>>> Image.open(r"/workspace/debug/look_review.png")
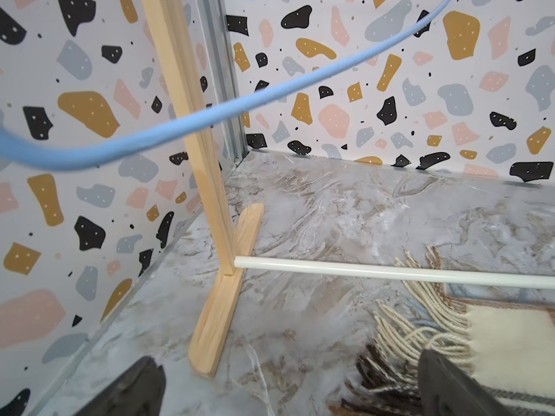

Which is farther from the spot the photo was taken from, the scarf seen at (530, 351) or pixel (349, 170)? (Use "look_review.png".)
Pixel (349, 170).
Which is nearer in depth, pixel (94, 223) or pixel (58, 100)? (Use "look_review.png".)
Pixel (58, 100).
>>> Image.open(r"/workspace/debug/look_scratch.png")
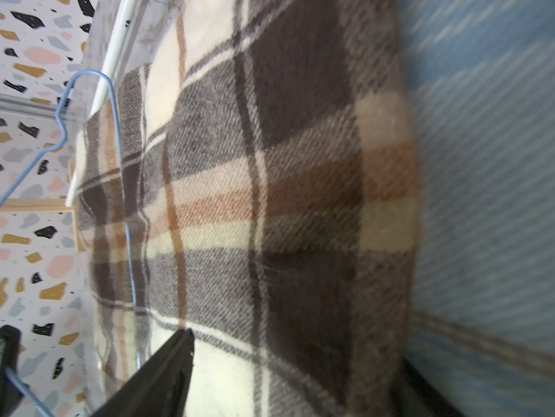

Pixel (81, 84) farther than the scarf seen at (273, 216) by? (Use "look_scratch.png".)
16.3 inches.
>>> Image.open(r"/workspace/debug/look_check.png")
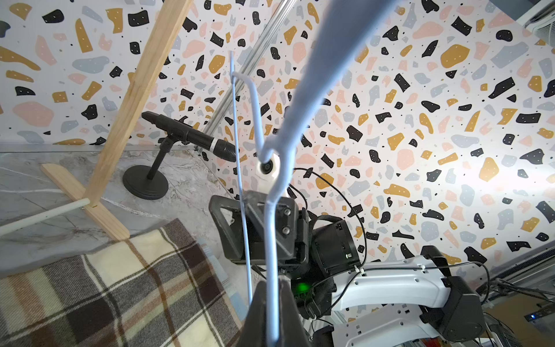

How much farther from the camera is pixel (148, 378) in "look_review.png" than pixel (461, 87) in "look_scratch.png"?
0.8 inches.
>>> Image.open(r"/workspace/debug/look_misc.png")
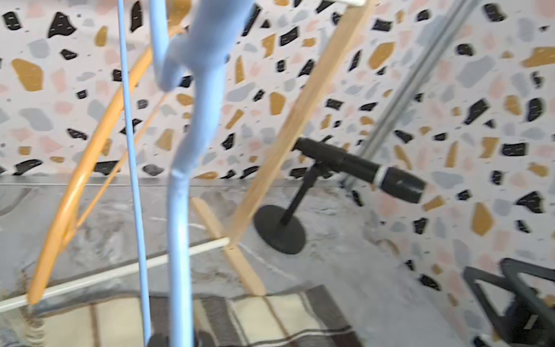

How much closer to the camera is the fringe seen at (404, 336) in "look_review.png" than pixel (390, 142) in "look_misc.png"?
32.7 inches.
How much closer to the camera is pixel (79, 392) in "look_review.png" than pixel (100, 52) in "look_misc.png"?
12.7 inches.
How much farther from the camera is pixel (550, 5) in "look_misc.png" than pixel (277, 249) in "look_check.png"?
25.1 inches.
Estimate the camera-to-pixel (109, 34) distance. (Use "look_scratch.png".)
14.1 inches.
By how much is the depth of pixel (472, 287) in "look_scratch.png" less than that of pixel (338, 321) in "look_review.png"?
7.6 inches.
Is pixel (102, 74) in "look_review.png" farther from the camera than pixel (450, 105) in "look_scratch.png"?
Yes.
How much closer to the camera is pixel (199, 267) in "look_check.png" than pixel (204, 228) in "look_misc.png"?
11.0 inches.
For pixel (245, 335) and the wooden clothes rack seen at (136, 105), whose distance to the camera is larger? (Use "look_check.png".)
The wooden clothes rack seen at (136, 105).
